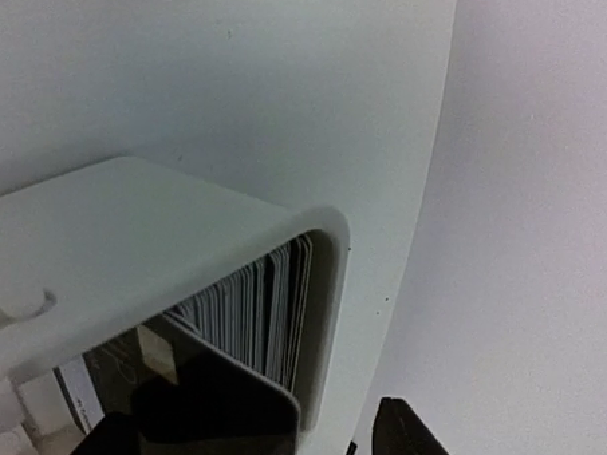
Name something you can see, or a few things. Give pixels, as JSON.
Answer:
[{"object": "credit cards", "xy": [256, 304]}, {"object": "end wall", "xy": [318, 319]}, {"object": "dark card", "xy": [217, 420]}]

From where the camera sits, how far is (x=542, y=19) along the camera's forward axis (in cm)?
22.9

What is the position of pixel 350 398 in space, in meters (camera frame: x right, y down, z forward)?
(0.041, 0.141, 0.363)

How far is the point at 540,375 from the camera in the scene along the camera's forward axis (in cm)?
31.0

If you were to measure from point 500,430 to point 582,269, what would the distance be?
167 millimetres

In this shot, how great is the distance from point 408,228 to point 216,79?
7.91 inches

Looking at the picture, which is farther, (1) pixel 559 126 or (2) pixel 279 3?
(1) pixel 559 126

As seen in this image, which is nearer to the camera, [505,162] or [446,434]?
[505,162]

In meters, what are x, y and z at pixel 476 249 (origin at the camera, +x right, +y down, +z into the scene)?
(0.124, 0.017, 0.315)

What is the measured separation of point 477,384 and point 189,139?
0.324 metres

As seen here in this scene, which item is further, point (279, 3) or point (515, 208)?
point (515, 208)

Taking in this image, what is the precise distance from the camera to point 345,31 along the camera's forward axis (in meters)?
0.167

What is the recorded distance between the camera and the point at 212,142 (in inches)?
5.42

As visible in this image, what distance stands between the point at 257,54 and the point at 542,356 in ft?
0.971

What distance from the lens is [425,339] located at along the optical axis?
373 millimetres

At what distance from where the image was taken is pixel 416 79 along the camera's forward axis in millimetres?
228

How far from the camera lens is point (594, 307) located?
26.7 centimetres

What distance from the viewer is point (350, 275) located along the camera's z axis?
0.257m
